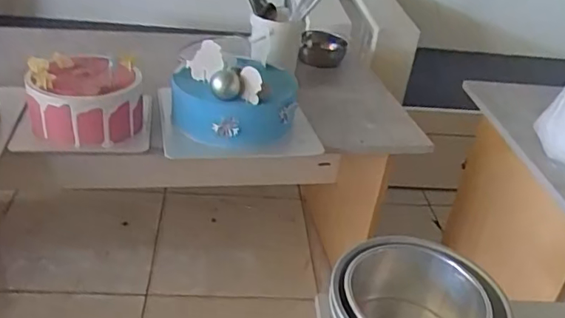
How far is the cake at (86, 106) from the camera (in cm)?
87.5
